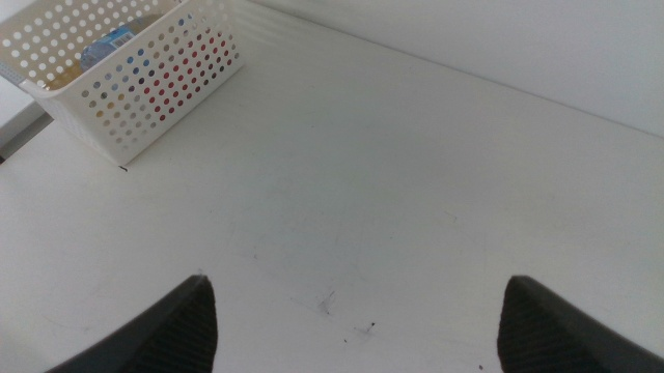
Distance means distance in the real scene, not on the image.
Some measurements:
Could you work out the distance between point column 51, row 208 and point column 626, row 247? A rough figure will do. Answer in a sentence.
The vector from point column 51, row 208 to point column 626, row 247 has a length of 25 inches.

So how far away from us is point column 51, row 208 in this picture? A rough figure will do. Answer in a sentence.
Point column 51, row 208 lies at roughly 22 inches from the camera.

What distance separates point column 558, row 88 from the camera? A rough figure will do. Answer in a sentence.
The z-distance from the camera to point column 558, row 88 is 23 inches.

What distance is there between point column 319, row 95 and point column 114, row 69? A rough figure will do. Answer in a sentence.
Going straight from point column 319, row 95 to point column 114, row 69 covers 10 inches.

Which object lies further away from the lens, point column 319, row 95 or point column 626, row 247? Answer in a sentence.
Of point column 319, row 95 and point column 626, row 247, the more distant from the viewpoint is point column 319, row 95.

